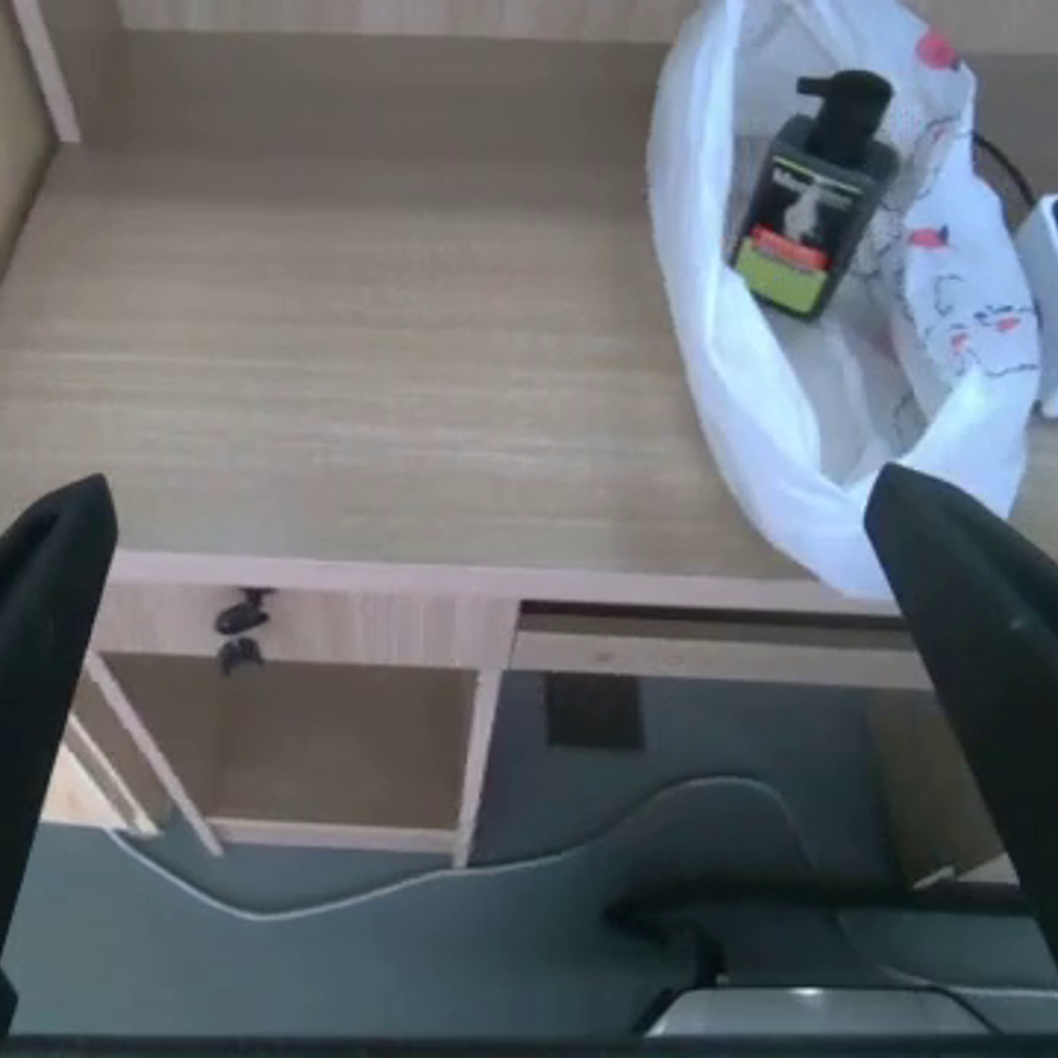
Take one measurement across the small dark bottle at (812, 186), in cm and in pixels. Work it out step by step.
Actual span ≈ 5.9 cm
Edges: (765, 166), (871, 211)
Span in the image = √((871 - 765)² + (211 - 166)²) = 115 px
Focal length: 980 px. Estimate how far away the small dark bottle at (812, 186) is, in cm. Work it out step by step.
Depth = focal length · actual span / span in the image = 980 · 5.9 / 115 = 50.3 cm
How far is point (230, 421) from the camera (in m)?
0.530
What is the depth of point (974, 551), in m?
0.111
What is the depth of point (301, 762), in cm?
104.1
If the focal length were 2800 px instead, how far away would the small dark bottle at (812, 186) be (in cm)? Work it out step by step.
Depth = focal length · actual span / span in the image = 2800 · 5.9 / 115 = 143.7 cm
